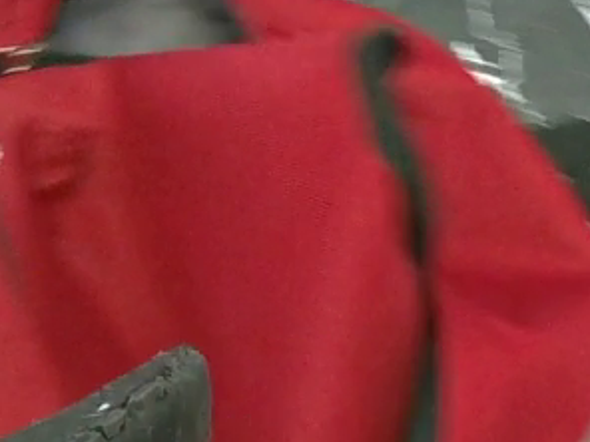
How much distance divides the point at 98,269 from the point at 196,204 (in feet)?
0.17

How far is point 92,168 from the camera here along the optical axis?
1.237 ft

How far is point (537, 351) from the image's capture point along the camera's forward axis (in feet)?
0.91

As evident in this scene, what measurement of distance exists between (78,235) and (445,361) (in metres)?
0.17

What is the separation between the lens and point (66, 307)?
1.168ft

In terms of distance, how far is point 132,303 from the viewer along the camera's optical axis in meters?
0.35

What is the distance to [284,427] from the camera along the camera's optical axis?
30.5 centimetres

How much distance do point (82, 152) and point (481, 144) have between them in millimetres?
165

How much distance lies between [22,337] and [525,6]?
268 millimetres

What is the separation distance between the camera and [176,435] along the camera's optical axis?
0.13 metres

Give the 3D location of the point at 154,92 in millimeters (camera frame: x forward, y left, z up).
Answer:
(357, 53, 50)

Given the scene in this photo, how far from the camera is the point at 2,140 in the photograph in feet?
1.22

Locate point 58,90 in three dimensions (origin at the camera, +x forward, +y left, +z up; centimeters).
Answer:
(39.1, 9.8, 5.5)

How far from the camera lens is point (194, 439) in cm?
14.1

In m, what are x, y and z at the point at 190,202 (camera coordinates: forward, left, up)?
(0.342, 0.038, 0.007)

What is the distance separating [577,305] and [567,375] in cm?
2.8

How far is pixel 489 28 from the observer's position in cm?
41.0
